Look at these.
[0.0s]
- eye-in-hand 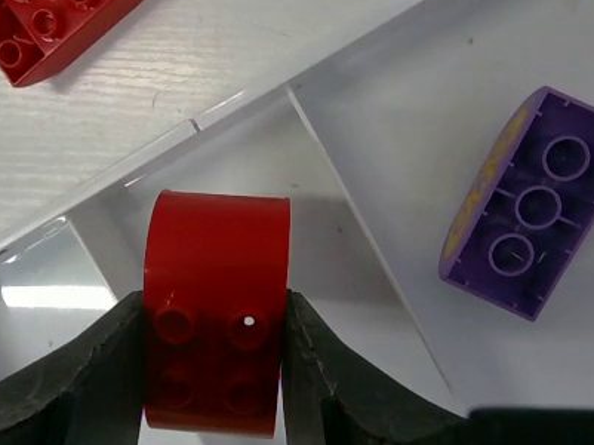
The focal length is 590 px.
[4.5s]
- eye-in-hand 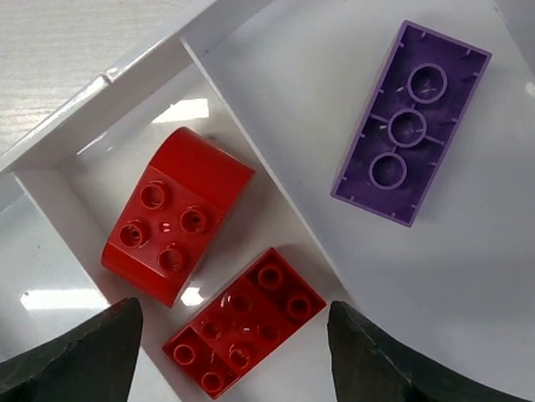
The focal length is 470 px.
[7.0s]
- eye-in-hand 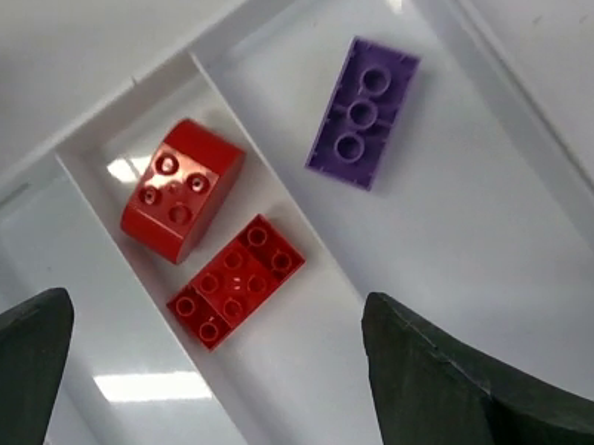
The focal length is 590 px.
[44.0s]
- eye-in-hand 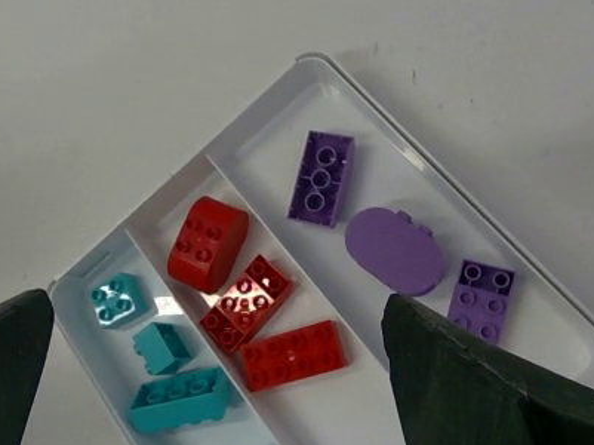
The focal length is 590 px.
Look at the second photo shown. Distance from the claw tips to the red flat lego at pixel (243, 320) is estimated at 4 cm.
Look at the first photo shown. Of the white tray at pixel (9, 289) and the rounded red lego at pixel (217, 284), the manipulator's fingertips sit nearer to the rounded red lego.
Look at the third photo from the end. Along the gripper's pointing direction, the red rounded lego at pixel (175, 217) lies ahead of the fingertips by 3 cm.
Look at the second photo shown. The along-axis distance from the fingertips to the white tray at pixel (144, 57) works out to 7 cm.
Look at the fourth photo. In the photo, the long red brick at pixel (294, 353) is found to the right of the gripper.
